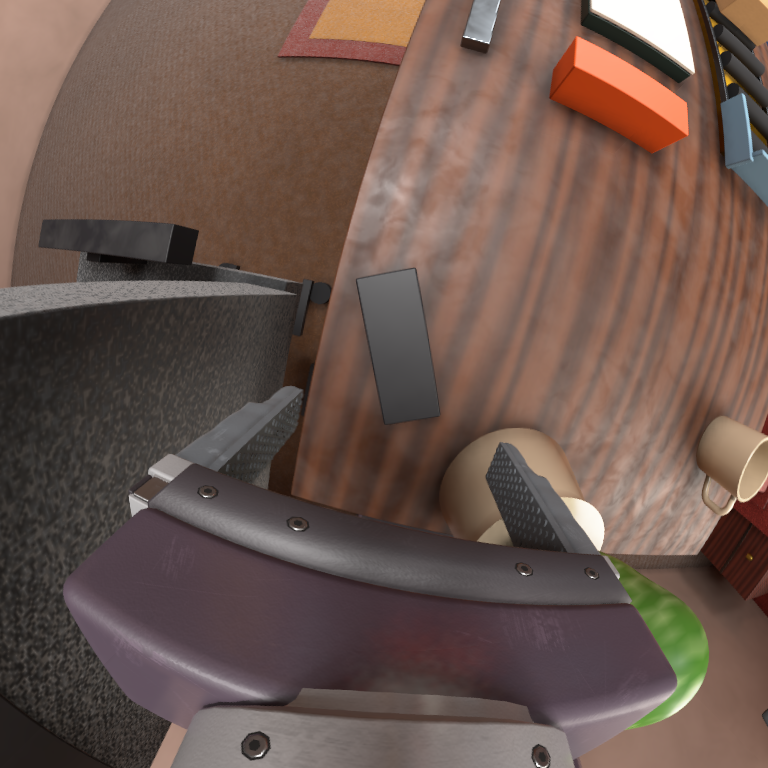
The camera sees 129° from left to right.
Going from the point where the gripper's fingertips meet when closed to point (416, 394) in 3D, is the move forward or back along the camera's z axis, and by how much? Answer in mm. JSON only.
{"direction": "forward", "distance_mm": 131}

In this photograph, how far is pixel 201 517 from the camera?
2.19 inches

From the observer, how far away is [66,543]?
0.397ft

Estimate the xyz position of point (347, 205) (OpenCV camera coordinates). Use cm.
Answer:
(-11.9, -58.3, 100.4)

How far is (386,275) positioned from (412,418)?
0.134 meters

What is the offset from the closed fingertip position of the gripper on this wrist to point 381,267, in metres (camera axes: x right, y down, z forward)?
(-0.010, -0.136, 0.119)

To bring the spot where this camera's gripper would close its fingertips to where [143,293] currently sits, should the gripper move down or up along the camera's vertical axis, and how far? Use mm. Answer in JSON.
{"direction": "up", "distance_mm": 91}

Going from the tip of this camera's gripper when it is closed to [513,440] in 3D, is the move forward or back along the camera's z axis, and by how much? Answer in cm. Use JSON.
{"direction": "forward", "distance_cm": 11.9}

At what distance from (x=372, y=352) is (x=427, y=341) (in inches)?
1.99

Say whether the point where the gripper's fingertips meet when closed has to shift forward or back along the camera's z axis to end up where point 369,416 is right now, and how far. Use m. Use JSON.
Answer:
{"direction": "forward", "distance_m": 0.156}

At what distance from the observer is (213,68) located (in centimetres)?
85.3

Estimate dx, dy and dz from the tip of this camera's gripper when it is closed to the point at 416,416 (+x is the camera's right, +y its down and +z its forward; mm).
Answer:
(23, 2, 137)

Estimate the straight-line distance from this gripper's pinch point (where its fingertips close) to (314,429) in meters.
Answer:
0.182

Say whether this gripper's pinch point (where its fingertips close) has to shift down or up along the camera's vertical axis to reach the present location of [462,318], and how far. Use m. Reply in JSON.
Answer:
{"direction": "up", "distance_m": 0.090}

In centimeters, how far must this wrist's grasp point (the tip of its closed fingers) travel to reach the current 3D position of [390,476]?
18.5

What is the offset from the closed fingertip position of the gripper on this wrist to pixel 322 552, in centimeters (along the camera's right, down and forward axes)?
(-1.9, 0.3, -12.6)

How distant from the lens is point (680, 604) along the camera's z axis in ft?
0.352

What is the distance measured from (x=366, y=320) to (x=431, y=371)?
7.5 centimetres

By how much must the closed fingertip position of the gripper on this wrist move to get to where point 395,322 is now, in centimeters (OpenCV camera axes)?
(0.3, -8.3, 11.6)

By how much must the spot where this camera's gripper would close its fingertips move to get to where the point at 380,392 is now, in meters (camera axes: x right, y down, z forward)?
(-0.011, -0.021, 0.133)
